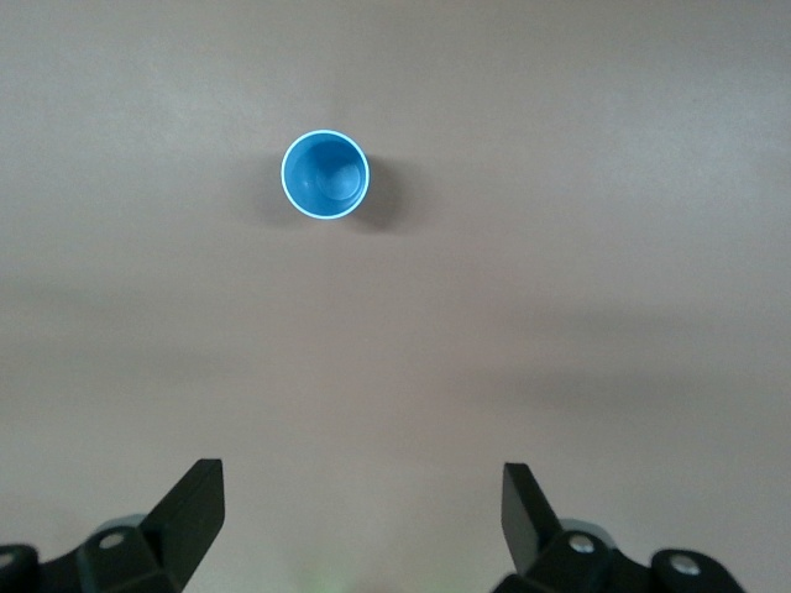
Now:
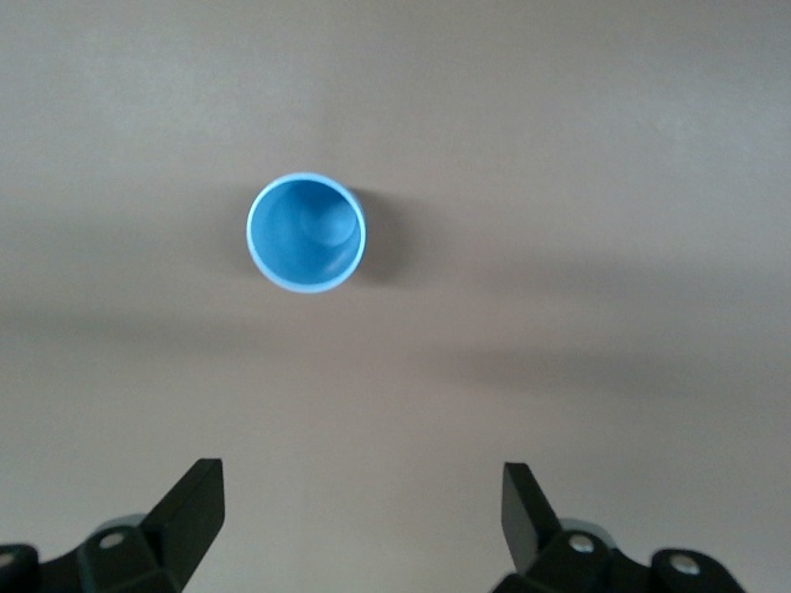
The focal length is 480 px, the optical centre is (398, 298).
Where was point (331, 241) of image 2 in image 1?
[340, 196]
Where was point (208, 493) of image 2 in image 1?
on the gripper
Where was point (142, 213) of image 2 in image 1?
[191, 177]
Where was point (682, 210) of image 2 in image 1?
[616, 164]
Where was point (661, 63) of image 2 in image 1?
[591, 51]
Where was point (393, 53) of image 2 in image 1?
[387, 48]
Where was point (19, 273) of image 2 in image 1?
[90, 230]
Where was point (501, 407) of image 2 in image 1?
[481, 331]
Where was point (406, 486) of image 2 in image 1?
[405, 404]
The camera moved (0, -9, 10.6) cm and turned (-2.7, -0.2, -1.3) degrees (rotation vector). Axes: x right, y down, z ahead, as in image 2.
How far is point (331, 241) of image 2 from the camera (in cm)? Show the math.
Same point in image 1: (340, 196)
Lens distortion: small
With the camera's turn undone = (340, 196) rotated by (2.7, 0.2, 1.3) degrees = (344, 171)
Disparity in y = 171 − 241 = -70 px
Pixels from centre = 171 − 298 = -127 px
Depth = (focal length × move down − pixels from centre × move ahead) ÷ disparity = (480 × (-9) − (-127) × 10.6) ÷ (-70) = (-4320 − (-1346.2)) ÷ (-70) = -2973.8 ÷ (-70) = 42.5 cm
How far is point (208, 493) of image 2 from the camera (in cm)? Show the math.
Same point in image 1: it moves with the camera, so can't triangulate
Depth by eye ≈ 13.9 cm
